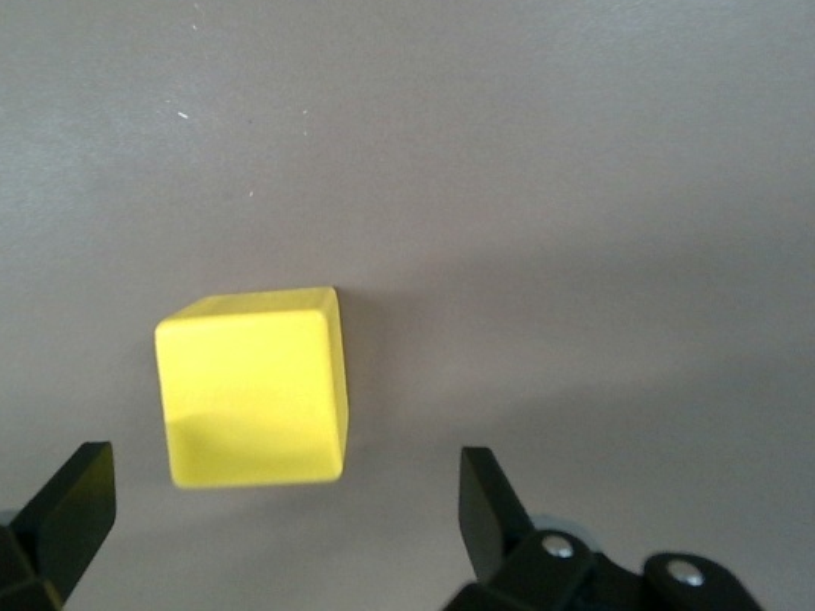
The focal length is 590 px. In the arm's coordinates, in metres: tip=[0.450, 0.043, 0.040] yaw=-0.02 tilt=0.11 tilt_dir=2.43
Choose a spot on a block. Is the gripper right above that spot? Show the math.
Block: at (252, 387)
Where the gripper would land: (293, 458)
Gap right in the image ≈ -0.011 m
Gap up in the image ≈ 0.021 m
Image right, in the arm's axes = (cos(yaw), sin(yaw)) = (cos(-0.02), sin(-0.02)) = (1.000, -0.020)
Image up, in the arm's axes = (-sin(yaw), cos(yaw)) = (0.020, 1.000)
Move = gap right × image right + gap up × image up = -0.011 × (1.000, -0.020) + 0.021 × (0.020, 1.000) = (-0.011, 0.021) m
New position = tip + move = (0.450, 0.043) + (-0.011, 0.021) = (0.439, 0.064) m
Length of the move = √((-0.011)² + 0.021²) = 0.024 m
Lined up (within 0.02 m)? 0.024 ≥ 0.02, so no
